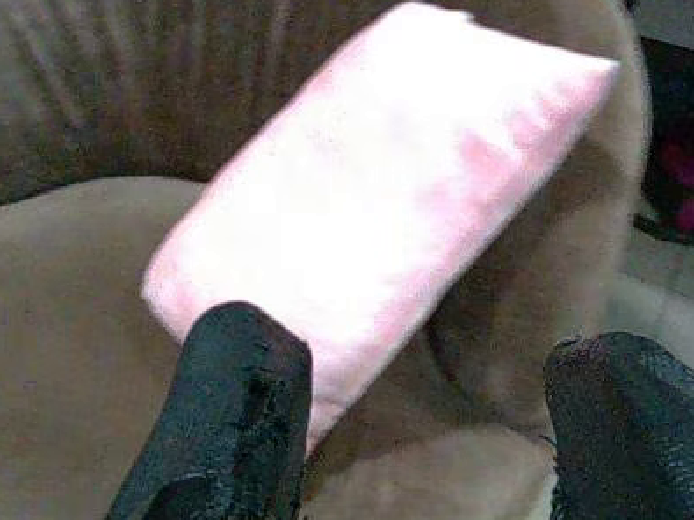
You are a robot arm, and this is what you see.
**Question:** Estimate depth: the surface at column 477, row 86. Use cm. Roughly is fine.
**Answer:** 53cm

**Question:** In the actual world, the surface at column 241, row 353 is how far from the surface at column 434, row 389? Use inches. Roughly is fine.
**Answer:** 23in

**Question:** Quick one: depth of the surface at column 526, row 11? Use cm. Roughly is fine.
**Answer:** 67cm

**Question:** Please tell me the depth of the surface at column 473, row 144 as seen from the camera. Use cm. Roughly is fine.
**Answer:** 52cm

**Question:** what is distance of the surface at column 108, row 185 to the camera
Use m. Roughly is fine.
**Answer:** 0.91m

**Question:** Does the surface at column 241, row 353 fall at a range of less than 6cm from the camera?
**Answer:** no

